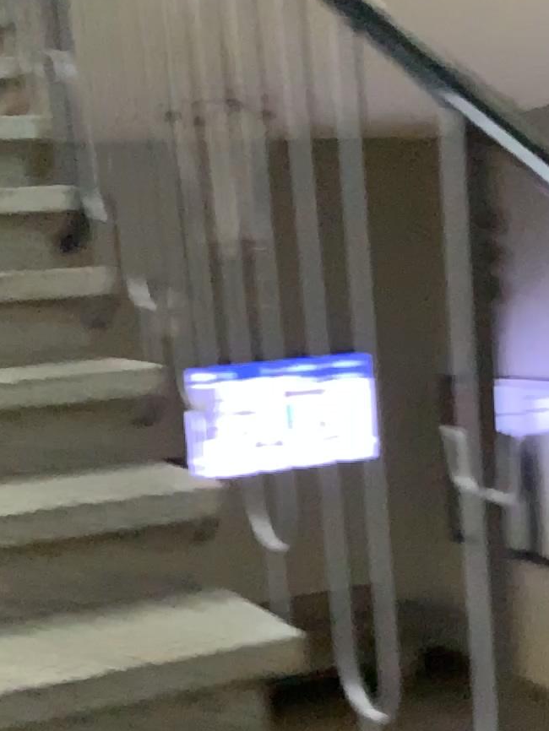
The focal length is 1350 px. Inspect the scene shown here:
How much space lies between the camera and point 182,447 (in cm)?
191

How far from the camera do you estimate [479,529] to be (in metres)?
1.27

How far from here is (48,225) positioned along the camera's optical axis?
2.73m

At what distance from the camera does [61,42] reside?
2.90 meters

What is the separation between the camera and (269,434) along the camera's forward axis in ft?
5.74

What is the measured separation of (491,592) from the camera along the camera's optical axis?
50.6 inches

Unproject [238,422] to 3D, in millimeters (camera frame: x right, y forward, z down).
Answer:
(-47, 1803, 76)

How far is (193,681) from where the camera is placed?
1.67m

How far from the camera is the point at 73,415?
2.23 meters

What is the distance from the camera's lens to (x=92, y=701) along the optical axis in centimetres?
163
